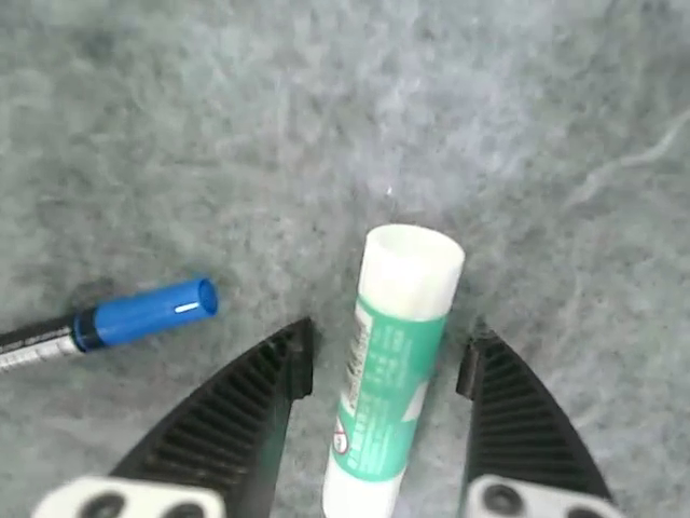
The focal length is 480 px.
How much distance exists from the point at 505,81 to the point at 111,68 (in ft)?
0.258

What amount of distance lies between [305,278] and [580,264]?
0.210ft

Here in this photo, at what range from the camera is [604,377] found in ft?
0.410

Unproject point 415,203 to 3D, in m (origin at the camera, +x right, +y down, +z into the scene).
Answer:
(0.014, -0.012, 0.108)

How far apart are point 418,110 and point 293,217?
0.035 metres

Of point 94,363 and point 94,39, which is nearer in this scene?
point 94,39

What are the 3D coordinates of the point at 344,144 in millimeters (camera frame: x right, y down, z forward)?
(-2, -24, 103)

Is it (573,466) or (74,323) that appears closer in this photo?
(573,466)

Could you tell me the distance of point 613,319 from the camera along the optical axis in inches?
4.65

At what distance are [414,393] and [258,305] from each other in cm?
4.3

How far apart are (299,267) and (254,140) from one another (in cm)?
3.0

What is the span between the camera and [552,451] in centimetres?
8.6

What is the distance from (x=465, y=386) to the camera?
0.117 meters

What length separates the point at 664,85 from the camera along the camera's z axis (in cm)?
9.7

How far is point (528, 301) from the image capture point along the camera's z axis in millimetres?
117

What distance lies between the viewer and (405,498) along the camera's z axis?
0.475 feet

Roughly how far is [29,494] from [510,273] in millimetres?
156

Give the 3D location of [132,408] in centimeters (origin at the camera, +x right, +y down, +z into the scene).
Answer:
(-6.0, 4.0, 13.3)

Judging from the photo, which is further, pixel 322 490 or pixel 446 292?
pixel 322 490

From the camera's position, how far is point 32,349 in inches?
4.51

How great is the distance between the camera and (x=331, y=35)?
9.5 cm
